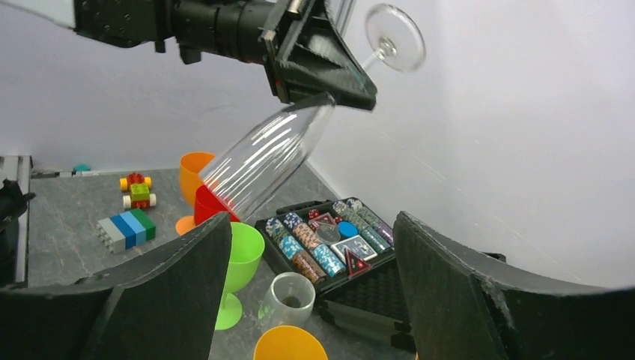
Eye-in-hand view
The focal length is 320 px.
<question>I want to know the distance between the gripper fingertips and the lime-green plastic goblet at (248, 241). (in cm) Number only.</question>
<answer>38.1</answer>
